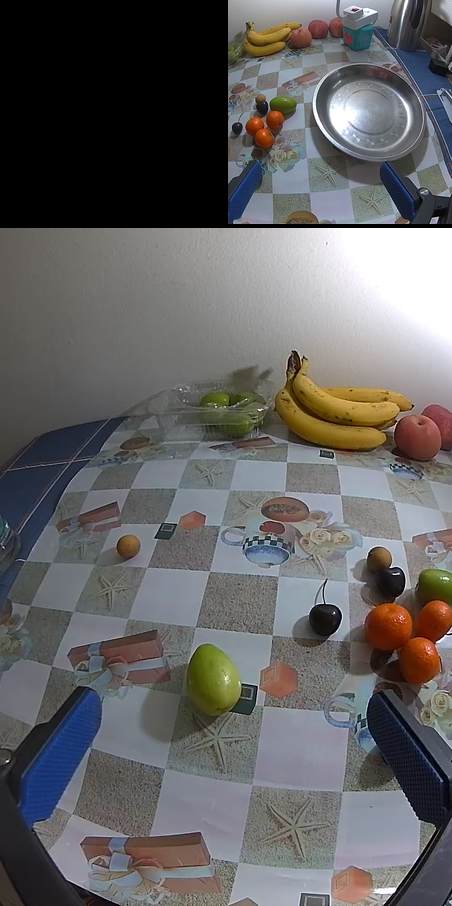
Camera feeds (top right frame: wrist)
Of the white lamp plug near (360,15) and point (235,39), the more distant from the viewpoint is point (235,39).
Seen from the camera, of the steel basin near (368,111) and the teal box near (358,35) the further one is the teal box.
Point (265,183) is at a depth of 20.0 cm.
